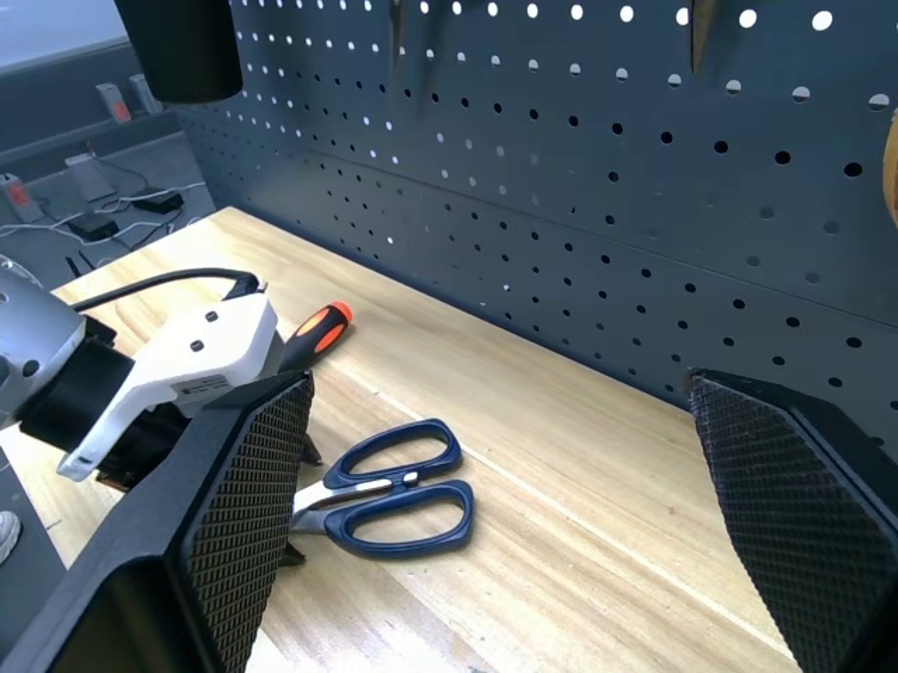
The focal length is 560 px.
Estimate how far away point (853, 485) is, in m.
0.063
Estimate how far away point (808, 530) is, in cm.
6.9
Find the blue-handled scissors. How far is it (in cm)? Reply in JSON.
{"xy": [341, 484], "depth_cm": 32.9}
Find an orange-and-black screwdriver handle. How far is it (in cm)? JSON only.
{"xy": [323, 330], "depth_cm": 41.9}
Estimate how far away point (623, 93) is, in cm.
27.1
